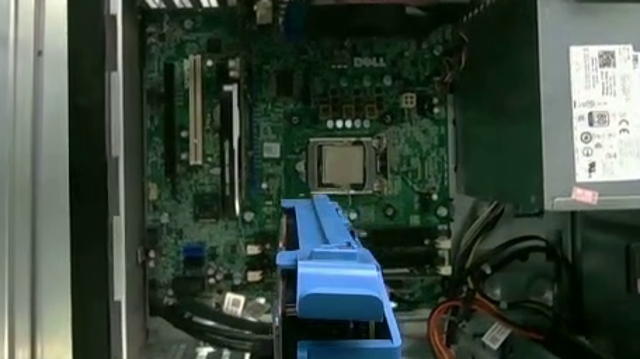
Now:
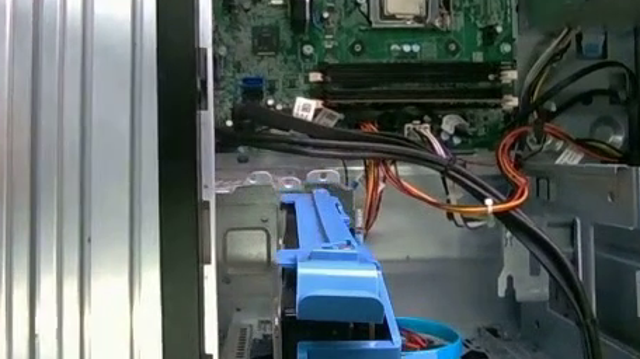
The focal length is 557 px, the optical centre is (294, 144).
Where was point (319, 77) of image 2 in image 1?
[256, 250]
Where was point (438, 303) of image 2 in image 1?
out of view
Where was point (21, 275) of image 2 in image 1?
out of view
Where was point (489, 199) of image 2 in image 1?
out of view
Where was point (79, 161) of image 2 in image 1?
[28, 320]
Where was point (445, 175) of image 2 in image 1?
out of view
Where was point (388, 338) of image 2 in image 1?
on the gripper
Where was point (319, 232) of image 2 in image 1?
on the gripper
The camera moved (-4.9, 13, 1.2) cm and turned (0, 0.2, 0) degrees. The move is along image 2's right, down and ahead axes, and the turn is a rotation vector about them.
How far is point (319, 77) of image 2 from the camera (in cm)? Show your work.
In image 1: (256, 250)
Lens distortion: small
With the camera's turn undone = (256, 250) rotated by (0, -0.2, 0) degrees = (254, 250)
Disparity in y = 250 - 77 = 173 px
Pixels from centre = 250 - 144 = 106 px
Depth = (focal length * move down - pixels from centre * move ahead) / disparity = (557 * 13 - 106 * 1.2) / 173 = (7241 - 127.2) / 173 = 7113.8 / 173 = 41.1 cm
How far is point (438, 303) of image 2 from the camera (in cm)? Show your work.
In image 1: out of view, so can't triangulate
Estimated depth ~ 44.5 cm
